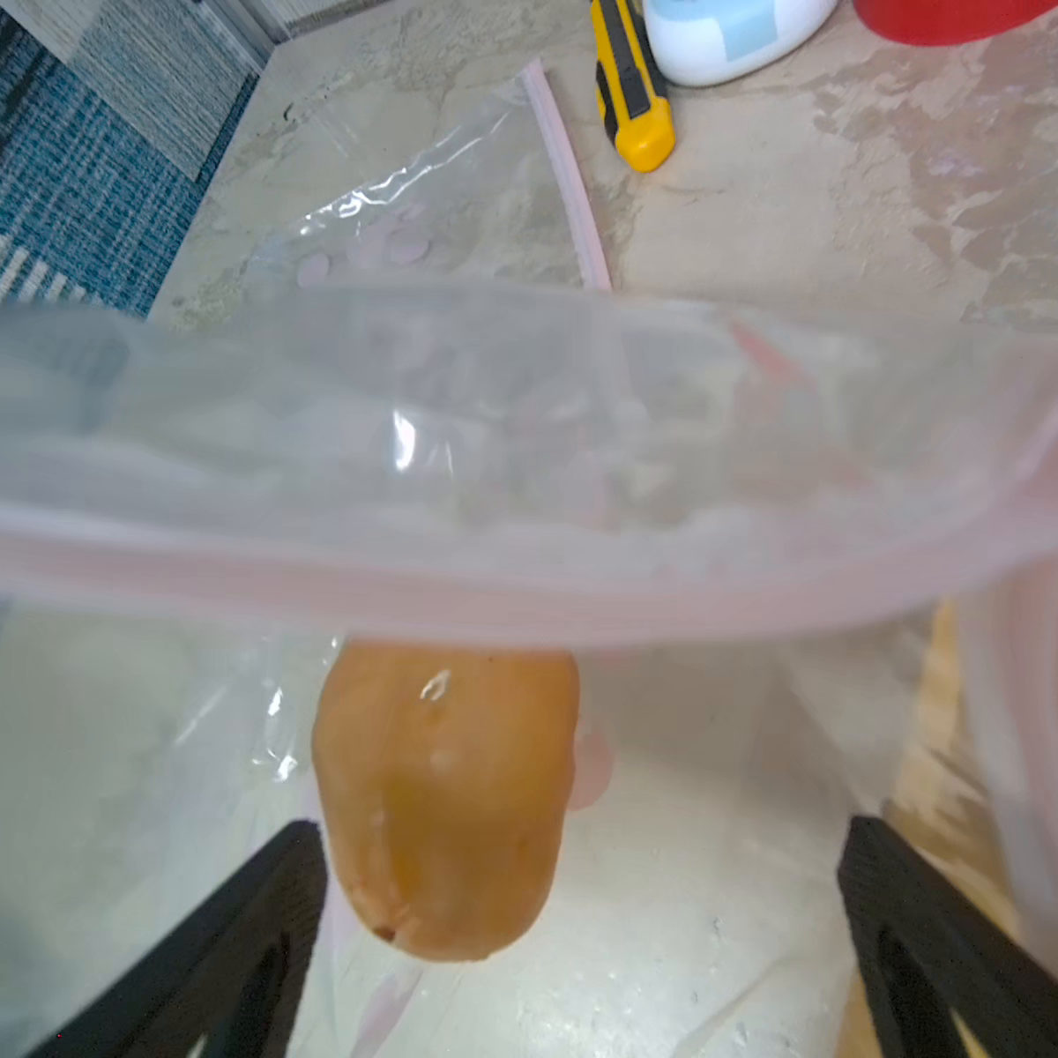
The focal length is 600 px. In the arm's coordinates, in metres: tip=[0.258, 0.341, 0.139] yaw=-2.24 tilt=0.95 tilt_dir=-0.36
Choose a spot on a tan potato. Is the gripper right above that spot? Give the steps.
Tan potato: pixel (448, 795)
Going straight down, the gripper lands at: (732, 837)
Error right in the image ≈ -0.034 m
Error up in the image ≈ 0.010 m
Image right, in the arm's axes = (cos(yaw), sin(yaw)) = (cos(-2.24), sin(-2.24)) = (-0.620, -0.784)
Image up, in the arm's axes = (-sin(yaw), cos(yaw)) = (0.784, -0.620)
Move = error right × image right + error up × image up = -0.034 × (-0.620, -0.784) + 0.010 × (0.784, -0.620) = (0.029, 0.020) m
Goal = tip + move = (0.258, 0.341) + (0.029, 0.020) = (0.287, 0.361) m
Length of the move = √(0.029² + 0.020²) = 0.035 m
Lined up (within 0.02 m)? 0.035 ≥ 0.02, so no
